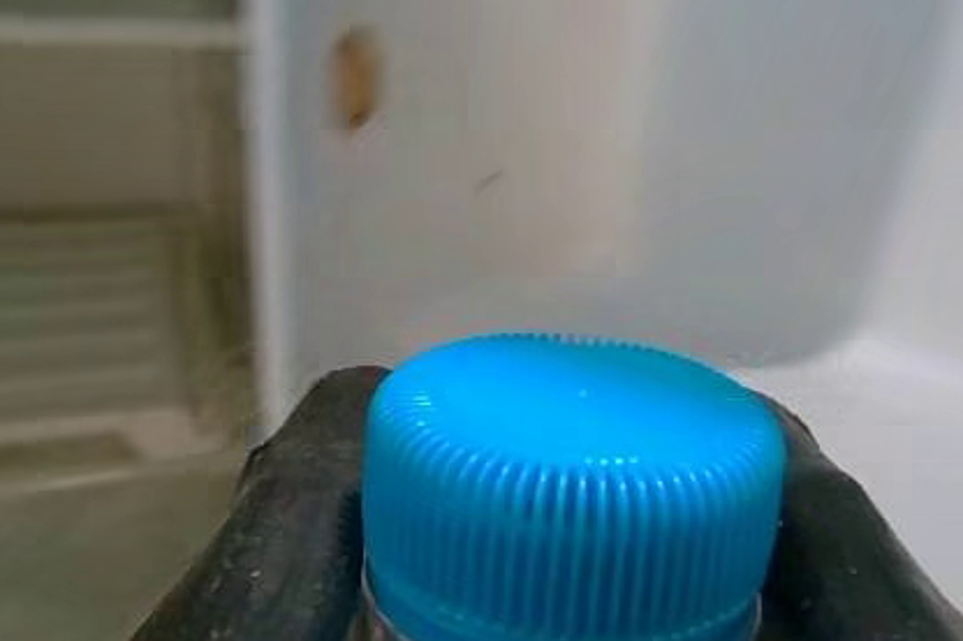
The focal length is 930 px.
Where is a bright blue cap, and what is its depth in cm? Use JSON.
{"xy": [572, 494], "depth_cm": 5.8}
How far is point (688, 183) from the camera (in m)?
0.177
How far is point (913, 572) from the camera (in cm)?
6.6
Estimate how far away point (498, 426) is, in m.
0.064
